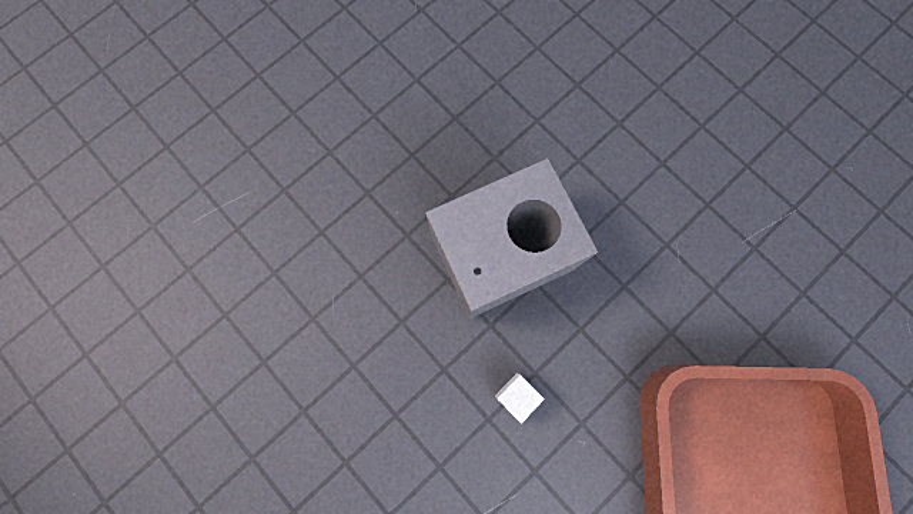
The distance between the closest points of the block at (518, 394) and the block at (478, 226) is 5cm.
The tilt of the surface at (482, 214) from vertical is 90 degrees.
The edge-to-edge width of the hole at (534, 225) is 3cm.
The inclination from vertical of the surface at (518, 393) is 89 degrees.
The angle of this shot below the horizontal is 79 degrees.
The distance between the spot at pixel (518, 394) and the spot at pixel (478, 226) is 11cm.
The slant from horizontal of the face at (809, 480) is 0 degrees.
